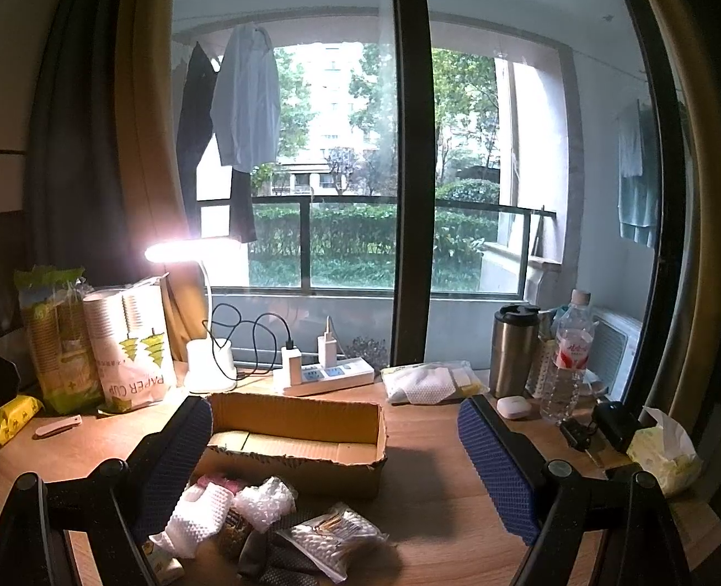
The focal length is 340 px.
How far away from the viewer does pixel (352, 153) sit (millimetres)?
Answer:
About 713mm from the camera.
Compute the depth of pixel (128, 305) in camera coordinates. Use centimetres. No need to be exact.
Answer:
It's roughly 47cm from the lens.
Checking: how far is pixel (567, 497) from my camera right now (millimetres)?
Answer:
Maybe 60mm.
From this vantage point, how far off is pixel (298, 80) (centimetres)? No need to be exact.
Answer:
It's roughly 66cm from the lens.
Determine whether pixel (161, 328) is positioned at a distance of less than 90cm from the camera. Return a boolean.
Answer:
true
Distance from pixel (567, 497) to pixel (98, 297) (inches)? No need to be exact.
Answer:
23in or so.
